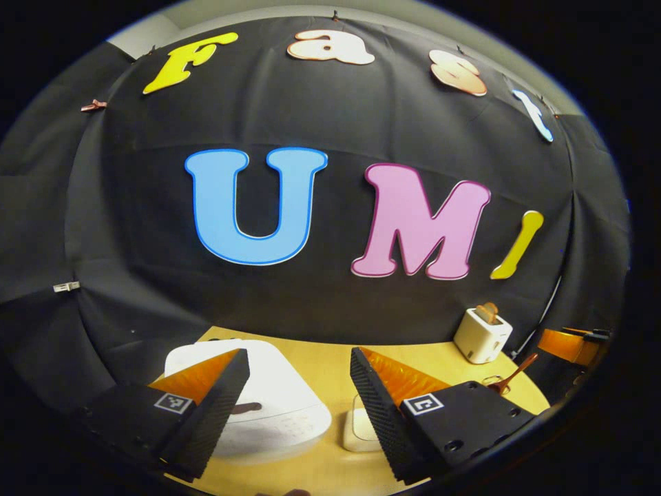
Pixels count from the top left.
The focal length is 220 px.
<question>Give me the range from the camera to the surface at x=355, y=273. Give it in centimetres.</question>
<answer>54.3 centimetres</answer>
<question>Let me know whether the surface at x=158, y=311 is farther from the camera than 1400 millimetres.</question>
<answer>no</answer>
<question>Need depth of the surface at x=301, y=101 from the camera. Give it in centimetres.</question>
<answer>39.7 centimetres</answer>
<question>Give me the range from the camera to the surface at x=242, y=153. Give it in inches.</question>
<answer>16.7 inches</answer>
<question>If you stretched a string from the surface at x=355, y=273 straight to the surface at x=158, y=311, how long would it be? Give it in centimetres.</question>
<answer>66.7 centimetres</answer>
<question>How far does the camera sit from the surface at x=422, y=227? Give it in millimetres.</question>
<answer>498 millimetres</answer>
